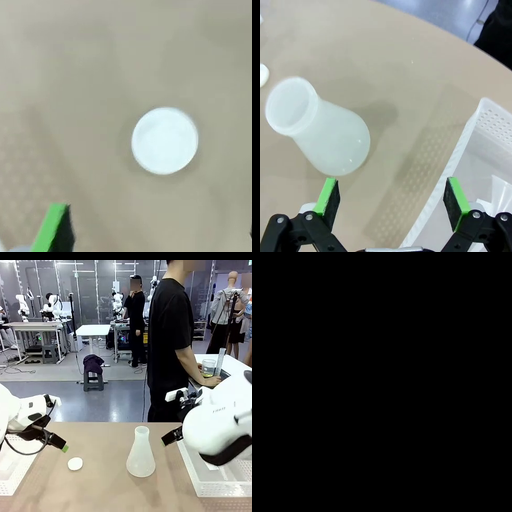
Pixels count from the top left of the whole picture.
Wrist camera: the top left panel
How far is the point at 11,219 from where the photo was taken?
0.852 ft

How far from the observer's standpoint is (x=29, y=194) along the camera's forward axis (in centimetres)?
26.3

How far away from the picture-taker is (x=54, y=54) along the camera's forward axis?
282mm

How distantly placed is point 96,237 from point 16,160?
0.305 ft

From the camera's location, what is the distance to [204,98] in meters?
0.277

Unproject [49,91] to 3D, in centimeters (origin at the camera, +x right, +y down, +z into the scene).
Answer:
(-6.6, -3.0, 27.7)

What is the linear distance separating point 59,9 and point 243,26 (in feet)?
0.578

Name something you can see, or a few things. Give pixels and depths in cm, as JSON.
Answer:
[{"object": "small white round cap", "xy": [165, 140], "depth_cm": 26.3}]

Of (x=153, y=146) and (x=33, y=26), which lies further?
(x=33, y=26)

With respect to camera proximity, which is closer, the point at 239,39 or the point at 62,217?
the point at 62,217

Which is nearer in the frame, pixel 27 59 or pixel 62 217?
pixel 62 217

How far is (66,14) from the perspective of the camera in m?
0.288

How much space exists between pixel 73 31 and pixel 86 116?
0.263 ft

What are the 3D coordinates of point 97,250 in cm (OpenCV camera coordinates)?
(-2.5, 10.3, 25.7)

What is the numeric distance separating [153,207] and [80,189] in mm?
62

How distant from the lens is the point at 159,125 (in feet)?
0.872

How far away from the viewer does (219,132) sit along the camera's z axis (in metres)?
0.273

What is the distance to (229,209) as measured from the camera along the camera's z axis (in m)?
0.263
